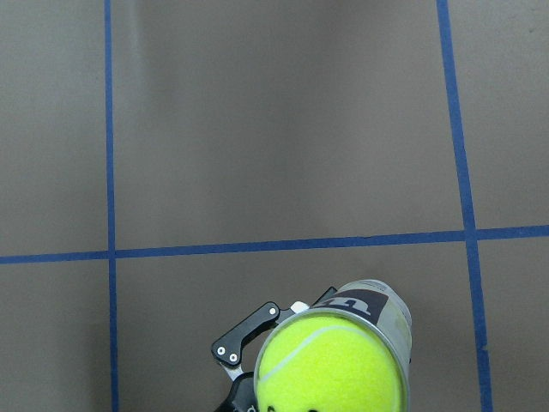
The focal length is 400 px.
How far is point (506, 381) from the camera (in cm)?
35.4
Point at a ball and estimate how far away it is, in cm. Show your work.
Pixel: (322, 362)
Edge pixels: (256, 362), (395, 362)
Apparent span = 395 - 256 = 139 px
Physical span ≈ 6.4 cm
Depth = focal length * physical span / apparent span = 400 * 6.4 / 139 = 18.4 cm
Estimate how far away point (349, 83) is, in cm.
41.6
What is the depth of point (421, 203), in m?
0.386
